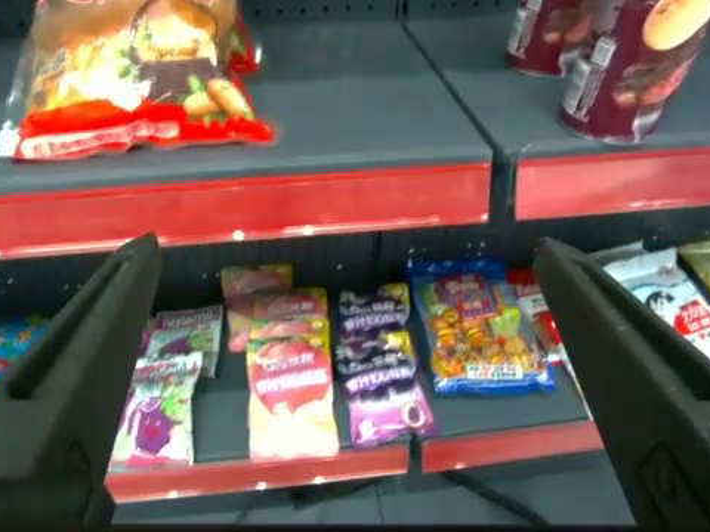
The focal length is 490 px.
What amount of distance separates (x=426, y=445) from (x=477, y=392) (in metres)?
0.103

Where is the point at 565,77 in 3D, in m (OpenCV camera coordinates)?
(0.178, -0.160, 0.434)

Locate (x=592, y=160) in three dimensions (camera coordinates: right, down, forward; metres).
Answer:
(0.158, -0.071, 0.344)

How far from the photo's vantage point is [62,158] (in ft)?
1.033

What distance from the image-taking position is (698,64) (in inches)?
18.06

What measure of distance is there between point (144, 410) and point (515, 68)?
578 mm

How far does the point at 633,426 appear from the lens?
0.298 feet

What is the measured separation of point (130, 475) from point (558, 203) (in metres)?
0.561

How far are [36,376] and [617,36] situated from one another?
0.356 m

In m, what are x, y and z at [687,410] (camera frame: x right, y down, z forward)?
(0.051, 0.022, 0.079)

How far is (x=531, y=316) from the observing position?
2.507 ft

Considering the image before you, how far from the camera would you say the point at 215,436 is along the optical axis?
2.029 ft

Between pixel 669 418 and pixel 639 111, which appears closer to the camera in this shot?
pixel 669 418

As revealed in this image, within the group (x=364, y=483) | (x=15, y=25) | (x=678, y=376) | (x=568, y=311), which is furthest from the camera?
(x=364, y=483)

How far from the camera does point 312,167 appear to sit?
1.050 feet

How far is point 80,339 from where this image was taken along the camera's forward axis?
0.282 ft

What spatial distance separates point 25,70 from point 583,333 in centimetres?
39.3

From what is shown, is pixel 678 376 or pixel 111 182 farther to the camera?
pixel 111 182

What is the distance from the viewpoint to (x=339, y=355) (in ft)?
2.303

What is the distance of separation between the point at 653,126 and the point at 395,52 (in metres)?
0.234

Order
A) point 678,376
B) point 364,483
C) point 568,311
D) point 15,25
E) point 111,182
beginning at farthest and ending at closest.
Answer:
1. point 364,483
2. point 15,25
3. point 111,182
4. point 568,311
5. point 678,376

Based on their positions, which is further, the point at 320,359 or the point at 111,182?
the point at 320,359

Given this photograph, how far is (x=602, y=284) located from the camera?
111 millimetres
